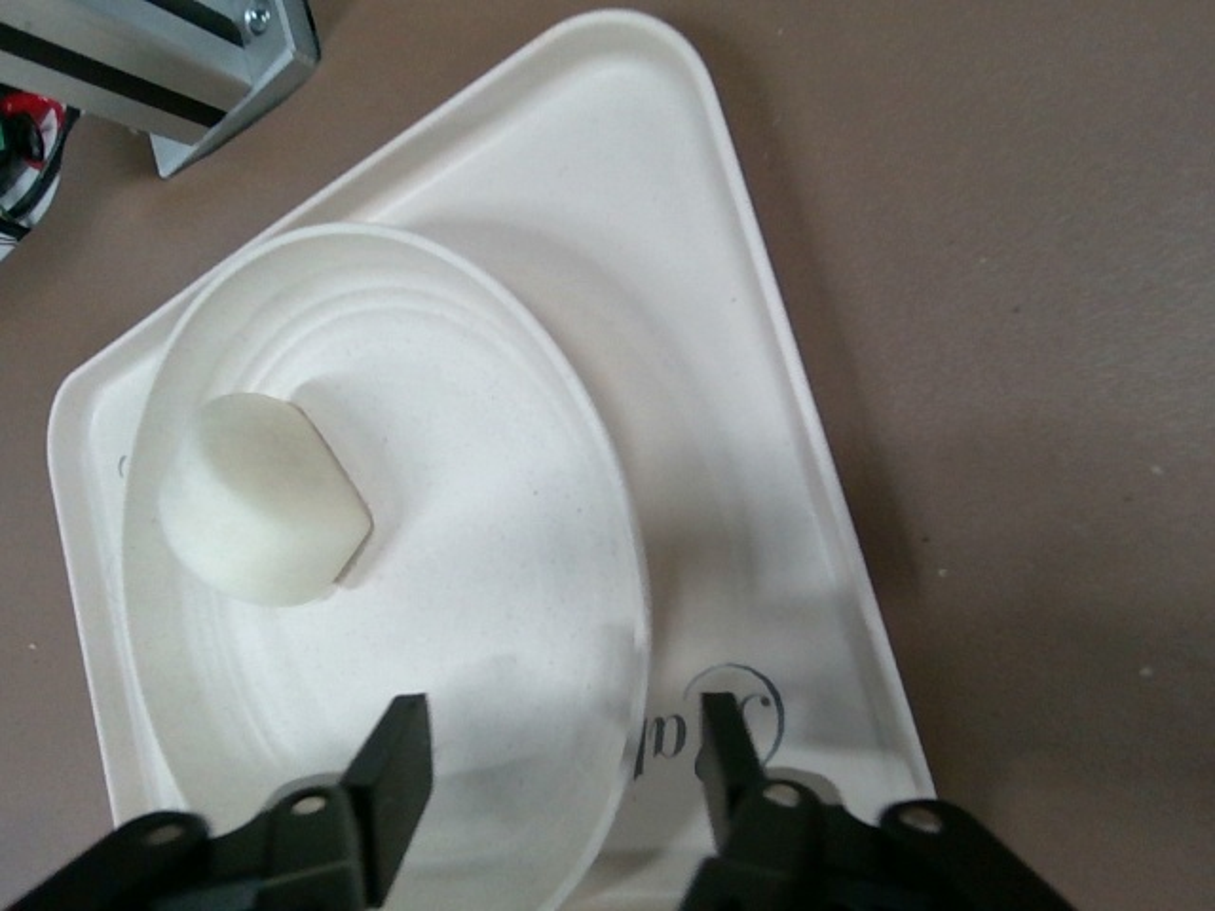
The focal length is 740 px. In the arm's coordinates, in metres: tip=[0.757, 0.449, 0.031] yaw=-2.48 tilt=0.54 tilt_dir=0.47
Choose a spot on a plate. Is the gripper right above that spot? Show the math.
Plate: at (490, 596)
Going straight down, the gripper lands at: (610, 698)
Offset right in the picture ≈ -0.039 m
Offset up in the picture ≈ 0.022 m
Picture right, in the arm's axes = (cos(yaw), sin(yaw)) = (cos(-2.48), sin(-2.48)) = (-0.789, -0.614)
Picture up, in the arm's axes = (-sin(yaw), cos(yaw)) = (0.614, -0.789)
Move = offset right × picture right + offset up × picture up = -0.039 × (-0.789, -0.614) + 0.022 × (0.614, -0.789) = (0.044, 0.007) m
New position = tip + move = (0.757, 0.449) + (0.044, 0.007) = (0.801, 0.456) m
Distance to move = √(0.044² + 0.007²) = 0.045 m
Lined up (within 0.02 m)? 0.045 ≥ 0.02, so no
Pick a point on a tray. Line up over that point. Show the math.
Tray: at (579, 171)
Going straight down, the gripper lands at: (610, 698)
Offset right in the picture ≈ -0.008 m
Offset up in the picture ≈ 0.131 m
Picture right, in the arm's axes = (cos(yaw), sin(yaw)) = (cos(-2.48), sin(-2.48)) = (-0.789, -0.614)
Picture up, in the arm's axes = (-sin(yaw), cos(yaw)) = (0.614, -0.789)
Move = offset right × picture right + offset up × picture up = -0.008 × (-0.789, -0.614) + 0.131 × (0.614, -0.789) = (0.087, -0.098) m
New position = tip + move = (0.757, 0.449) + (0.087, -0.098) = (0.844, 0.351) m
Distance to move = √(0.087² + (-0.098)²) = 0.131 m
Already lined up (within 0.02 m)? 0.131 ≥ 0.02, so no
